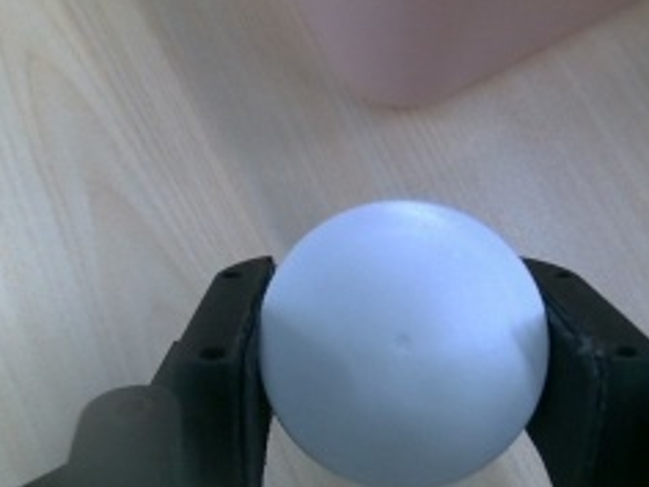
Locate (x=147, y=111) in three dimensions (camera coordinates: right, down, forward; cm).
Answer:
(-5.0, -3.7, 17.0)

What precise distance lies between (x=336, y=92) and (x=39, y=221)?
9.1cm

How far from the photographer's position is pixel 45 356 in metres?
0.168

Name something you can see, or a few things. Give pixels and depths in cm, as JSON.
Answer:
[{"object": "white cap", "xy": [402, 312], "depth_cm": 8.2}]

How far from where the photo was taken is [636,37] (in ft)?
0.528

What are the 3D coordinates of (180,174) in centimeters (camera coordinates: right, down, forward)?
(-4.0, -1.9, 16.8)

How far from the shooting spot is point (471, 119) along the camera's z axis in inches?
6.43

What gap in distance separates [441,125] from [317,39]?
1.64 inches

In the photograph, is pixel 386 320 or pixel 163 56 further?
pixel 163 56

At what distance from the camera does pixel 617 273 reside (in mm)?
157

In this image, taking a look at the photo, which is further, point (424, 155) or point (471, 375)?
point (424, 155)

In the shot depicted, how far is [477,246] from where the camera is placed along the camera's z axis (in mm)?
87

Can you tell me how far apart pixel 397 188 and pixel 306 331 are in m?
0.087

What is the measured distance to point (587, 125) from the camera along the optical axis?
0.527 ft

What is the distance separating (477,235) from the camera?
0.089m

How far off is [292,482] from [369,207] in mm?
100

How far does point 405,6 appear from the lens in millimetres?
166
